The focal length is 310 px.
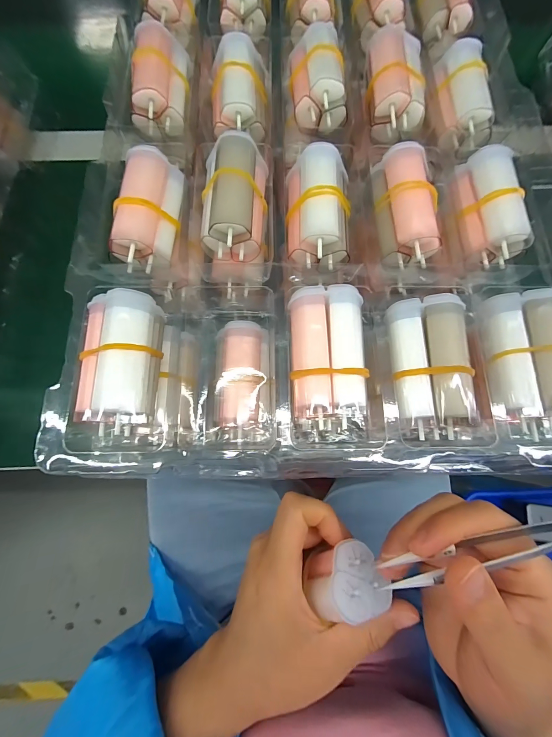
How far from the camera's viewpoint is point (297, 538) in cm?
16.9

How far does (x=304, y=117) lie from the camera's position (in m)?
0.20

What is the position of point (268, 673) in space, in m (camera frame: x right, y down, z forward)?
(-0.004, 0.159, 0.160)

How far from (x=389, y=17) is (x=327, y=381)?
284mm

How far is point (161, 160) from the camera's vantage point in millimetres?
180

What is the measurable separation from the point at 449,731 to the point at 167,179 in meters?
0.35

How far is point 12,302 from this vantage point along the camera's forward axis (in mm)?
269

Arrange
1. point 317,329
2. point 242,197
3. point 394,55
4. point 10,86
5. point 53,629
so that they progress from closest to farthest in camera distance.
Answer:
1. point 317,329
2. point 242,197
3. point 394,55
4. point 10,86
5. point 53,629

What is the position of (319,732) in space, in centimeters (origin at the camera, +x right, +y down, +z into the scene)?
(2.4, 20.5, 17.3)

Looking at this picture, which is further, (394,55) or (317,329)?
(394,55)

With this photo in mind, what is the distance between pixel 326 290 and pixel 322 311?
0.46 inches

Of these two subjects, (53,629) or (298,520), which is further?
(53,629)

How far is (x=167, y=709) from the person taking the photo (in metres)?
0.18

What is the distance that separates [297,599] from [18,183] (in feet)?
1.26

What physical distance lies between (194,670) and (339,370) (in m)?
0.21

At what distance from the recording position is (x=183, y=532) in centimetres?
36.7

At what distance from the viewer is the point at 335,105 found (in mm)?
199

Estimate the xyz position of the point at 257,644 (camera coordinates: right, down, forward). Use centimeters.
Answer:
(-1.0, 14.6, 16.2)

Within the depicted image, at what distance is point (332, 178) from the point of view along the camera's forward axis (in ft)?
0.59

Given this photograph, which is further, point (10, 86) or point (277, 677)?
point (10, 86)

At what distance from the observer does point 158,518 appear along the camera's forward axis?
383 mm

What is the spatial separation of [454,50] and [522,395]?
240 mm

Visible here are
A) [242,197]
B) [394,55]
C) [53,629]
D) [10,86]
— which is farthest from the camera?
[53,629]
